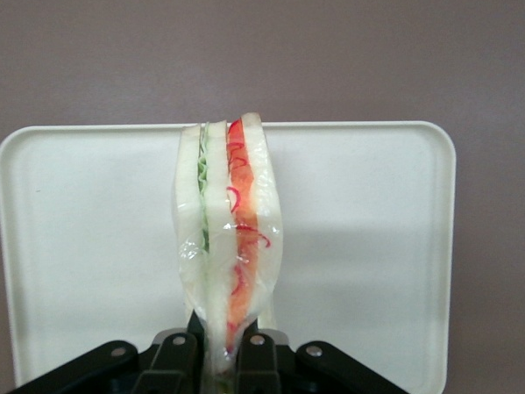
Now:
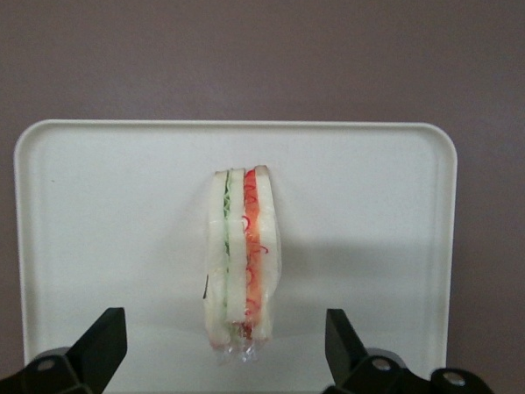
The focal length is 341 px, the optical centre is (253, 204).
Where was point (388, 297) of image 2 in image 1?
[389, 298]
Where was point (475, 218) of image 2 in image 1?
[473, 215]
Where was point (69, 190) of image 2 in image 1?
[56, 201]
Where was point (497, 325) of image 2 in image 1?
[495, 319]
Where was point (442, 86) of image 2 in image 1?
[439, 82]
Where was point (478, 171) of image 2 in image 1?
[476, 168]
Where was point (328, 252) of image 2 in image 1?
[328, 254]
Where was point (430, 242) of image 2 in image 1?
[430, 241]
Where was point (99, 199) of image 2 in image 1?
[89, 209]
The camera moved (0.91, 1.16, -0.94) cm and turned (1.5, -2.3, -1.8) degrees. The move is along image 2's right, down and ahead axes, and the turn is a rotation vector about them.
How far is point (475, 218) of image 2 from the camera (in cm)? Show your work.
Same point in image 1: (473, 215)
Lens distortion: small
With the camera's turn undone = (473, 215) rotated by (-1.5, 2.3, 1.8) degrees = (493, 232)
Parallax in x = 493 - 475 = 18 px
Pixels from centre = 493 - 253 = 240 px
Depth = (focal length × move right - pixels from centre × move ahead) / parallax = (341 × 0.91 - 240 × (-0.94)) / 18 = (310.31 - (-225.6)) / 18 = 535.91 / 18 = 29.8 cm
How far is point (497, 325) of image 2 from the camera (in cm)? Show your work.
Same point in image 1: (495, 319)
Lens distortion: small
With the camera's turn undone = (495, 319) rotated by (-1.5, 2.3, 1.8) degrees = (515, 341)
Parallax in x = 515 - 497 = 18 px
Pixels from centre = 515 - 253 = 262 px
Depth = (focal length × move right - pixels from centre × move ahead) / parallax = (341 × 0.91 - 262 × (-0.94)) / 18 = (310.31 - (-246.28)) / 18 = 556.59 / 18 = 30.9 cm
